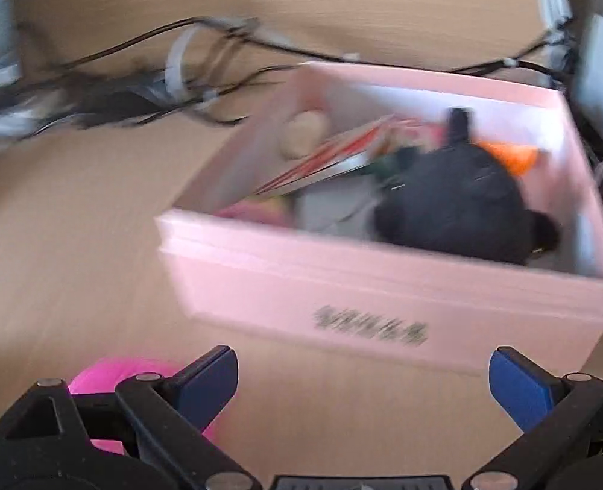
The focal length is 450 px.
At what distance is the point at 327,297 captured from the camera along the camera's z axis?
0.601 ft

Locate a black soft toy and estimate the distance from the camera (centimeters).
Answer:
(457, 201), 19.2 centimeters

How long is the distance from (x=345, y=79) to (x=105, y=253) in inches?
8.18

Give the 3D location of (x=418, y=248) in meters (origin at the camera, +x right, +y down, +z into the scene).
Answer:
(0.052, 0.002, 0.196)

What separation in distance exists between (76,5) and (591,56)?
519 mm

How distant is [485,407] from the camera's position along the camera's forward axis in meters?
0.181

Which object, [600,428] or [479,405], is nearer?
[600,428]

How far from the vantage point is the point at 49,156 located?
0.403m

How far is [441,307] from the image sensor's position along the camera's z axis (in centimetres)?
17.6

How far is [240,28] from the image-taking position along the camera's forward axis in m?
0.380

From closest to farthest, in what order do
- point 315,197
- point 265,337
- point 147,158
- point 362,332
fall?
point 362,332
point 265,337
point 315,197
point 147,158

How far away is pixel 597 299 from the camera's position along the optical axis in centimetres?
14.7

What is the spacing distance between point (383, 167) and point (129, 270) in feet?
0.545

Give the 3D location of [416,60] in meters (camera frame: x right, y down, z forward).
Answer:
(0.110, -0.185, 0.413)

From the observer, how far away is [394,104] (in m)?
0.316

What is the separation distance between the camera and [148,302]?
0.814 feet

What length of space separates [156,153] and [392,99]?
203 millimetres

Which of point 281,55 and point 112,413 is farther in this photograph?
point 281,55
